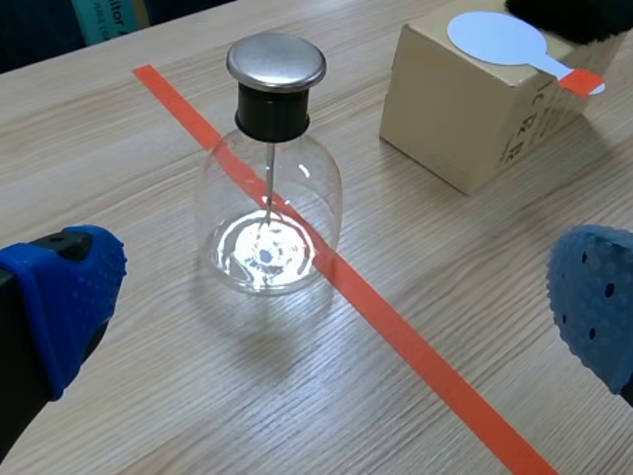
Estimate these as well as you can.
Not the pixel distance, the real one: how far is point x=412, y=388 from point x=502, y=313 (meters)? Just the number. 0.085
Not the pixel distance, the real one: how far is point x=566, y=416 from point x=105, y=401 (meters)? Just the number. 0.264
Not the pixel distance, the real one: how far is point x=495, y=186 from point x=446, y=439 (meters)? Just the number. 0.215
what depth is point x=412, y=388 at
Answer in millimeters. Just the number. 329
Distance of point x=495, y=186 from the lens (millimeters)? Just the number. 445
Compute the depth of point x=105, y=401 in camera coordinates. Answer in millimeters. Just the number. 311
